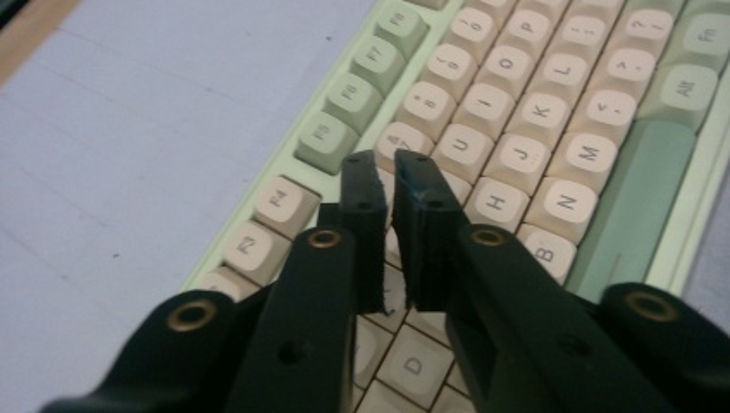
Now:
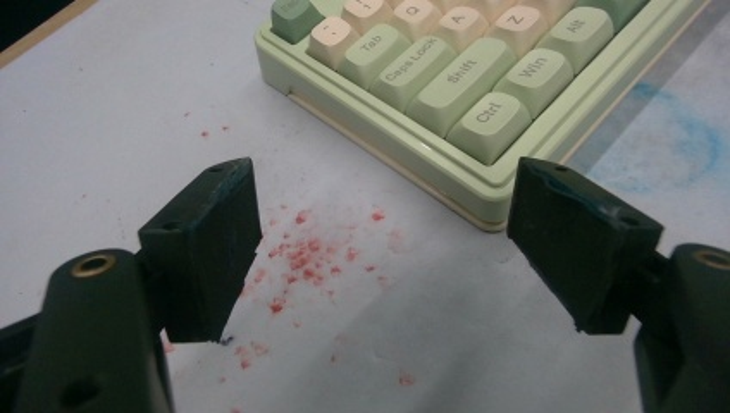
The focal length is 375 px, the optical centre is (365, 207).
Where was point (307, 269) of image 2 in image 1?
out of view
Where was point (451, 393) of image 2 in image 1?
out of view
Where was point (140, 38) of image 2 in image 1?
out of view
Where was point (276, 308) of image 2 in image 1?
out of view
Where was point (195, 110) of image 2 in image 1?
out of view
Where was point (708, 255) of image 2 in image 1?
on the gripper
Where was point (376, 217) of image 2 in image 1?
out of view
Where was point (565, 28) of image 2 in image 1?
out of view
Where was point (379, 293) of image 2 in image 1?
out of view
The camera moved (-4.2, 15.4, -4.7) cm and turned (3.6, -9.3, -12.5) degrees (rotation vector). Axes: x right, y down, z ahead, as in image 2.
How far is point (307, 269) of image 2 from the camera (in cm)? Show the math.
In image 1: out of view, so can't triangulate
Depth ≈ 14.1 cm
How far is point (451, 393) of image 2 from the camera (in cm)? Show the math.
In image 1: out of view, so can't triangulate
Depth ≈ 10.9 cm
